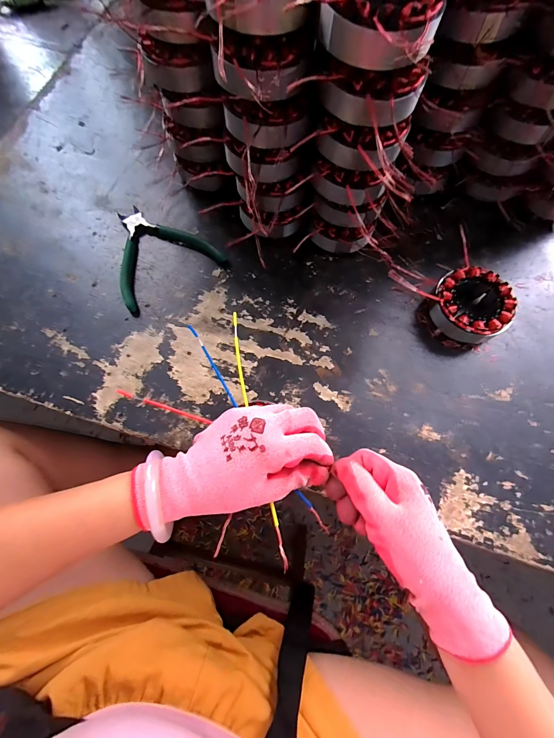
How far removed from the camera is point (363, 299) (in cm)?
39.6

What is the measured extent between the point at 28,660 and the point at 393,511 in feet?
1.25

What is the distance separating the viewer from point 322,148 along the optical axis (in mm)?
310

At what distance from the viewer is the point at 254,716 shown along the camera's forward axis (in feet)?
0.94

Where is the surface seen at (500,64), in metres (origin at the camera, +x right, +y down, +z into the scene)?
(0.230, -0.314, 0.325)

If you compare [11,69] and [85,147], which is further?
[11,69]

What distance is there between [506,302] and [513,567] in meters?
0.82

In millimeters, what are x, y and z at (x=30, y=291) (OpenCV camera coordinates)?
(-294, -92, 378)

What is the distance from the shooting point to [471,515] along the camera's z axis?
31.5 centimetres

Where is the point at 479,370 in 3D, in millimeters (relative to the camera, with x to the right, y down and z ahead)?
(237, 2, 369)

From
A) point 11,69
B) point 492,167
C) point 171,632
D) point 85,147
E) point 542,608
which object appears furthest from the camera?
point 542,608

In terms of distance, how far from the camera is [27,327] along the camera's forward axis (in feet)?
1.18

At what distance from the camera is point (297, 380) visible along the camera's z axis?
14.04 inches

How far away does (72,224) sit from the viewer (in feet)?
1.32

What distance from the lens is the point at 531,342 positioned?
1.256 feet

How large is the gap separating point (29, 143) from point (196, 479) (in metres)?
0.53

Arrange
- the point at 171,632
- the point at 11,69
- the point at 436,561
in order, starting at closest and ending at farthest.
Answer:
the point at 436,561, the point at 171,632, the point at 11,69

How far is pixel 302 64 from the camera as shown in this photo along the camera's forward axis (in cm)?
25.5

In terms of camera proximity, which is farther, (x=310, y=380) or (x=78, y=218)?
(x=78, y=218)

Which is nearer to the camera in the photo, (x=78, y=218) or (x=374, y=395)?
(x=374, y=395)

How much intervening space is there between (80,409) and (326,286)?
31.5 centimetres

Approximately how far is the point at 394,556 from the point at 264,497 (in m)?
0.10

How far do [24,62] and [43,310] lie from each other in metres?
0.45
